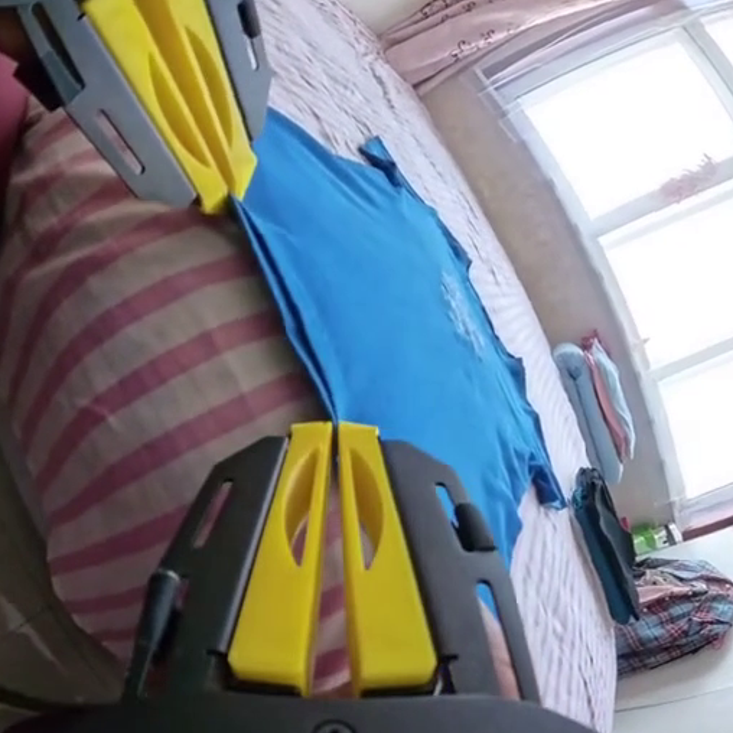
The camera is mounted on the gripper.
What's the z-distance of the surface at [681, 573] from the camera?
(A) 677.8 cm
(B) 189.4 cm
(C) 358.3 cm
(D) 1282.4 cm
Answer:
B
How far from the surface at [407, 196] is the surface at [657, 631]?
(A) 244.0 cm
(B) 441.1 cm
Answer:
A
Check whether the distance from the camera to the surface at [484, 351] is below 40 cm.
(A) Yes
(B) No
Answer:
B
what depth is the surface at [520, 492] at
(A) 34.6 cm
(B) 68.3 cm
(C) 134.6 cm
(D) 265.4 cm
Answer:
B
